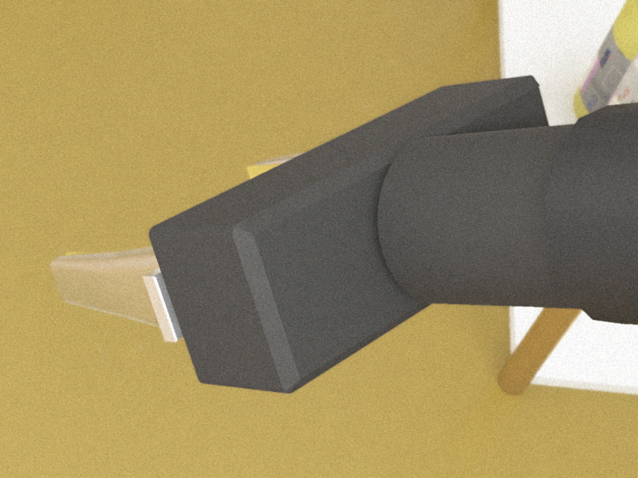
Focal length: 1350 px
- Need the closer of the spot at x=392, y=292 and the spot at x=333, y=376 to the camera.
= spot at x=392, y=292
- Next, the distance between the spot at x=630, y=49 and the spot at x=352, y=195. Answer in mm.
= 515
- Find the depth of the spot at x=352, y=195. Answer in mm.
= 356
